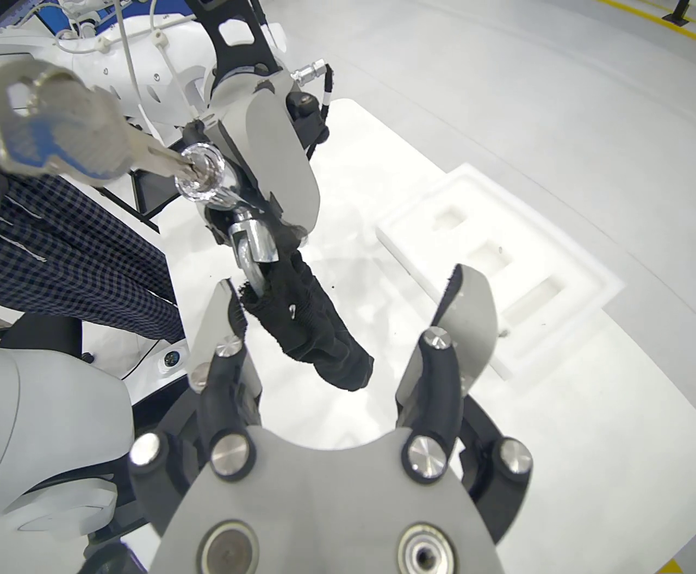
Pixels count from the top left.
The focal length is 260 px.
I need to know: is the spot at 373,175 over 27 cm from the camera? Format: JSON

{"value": true}

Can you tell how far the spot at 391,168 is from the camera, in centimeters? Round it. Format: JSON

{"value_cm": 54}

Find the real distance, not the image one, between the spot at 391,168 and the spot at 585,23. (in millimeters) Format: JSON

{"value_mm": 2286}

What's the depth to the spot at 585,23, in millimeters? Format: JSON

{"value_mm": 1433}

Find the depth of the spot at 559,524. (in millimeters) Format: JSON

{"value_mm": 274}

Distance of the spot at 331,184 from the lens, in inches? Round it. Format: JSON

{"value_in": 22}

